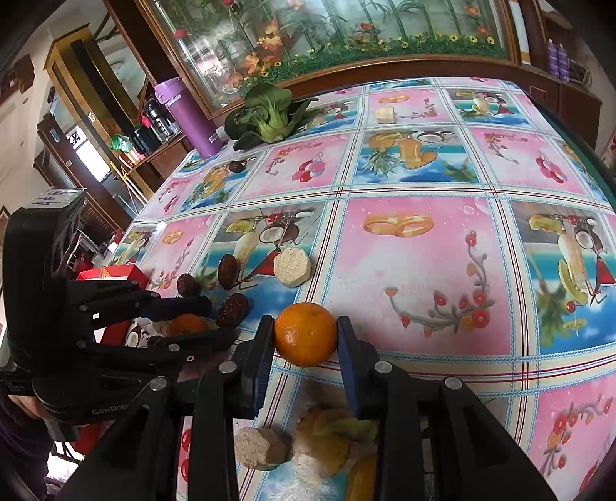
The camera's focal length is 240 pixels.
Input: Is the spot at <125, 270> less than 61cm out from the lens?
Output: Yes.
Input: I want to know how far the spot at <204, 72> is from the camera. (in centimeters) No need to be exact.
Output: 101cm.
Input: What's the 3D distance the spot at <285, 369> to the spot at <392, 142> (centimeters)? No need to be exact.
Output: 26cm.
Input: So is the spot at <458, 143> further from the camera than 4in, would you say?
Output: Yes.
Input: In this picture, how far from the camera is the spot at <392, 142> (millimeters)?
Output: 243mm.
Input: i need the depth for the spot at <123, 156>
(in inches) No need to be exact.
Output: 56in.
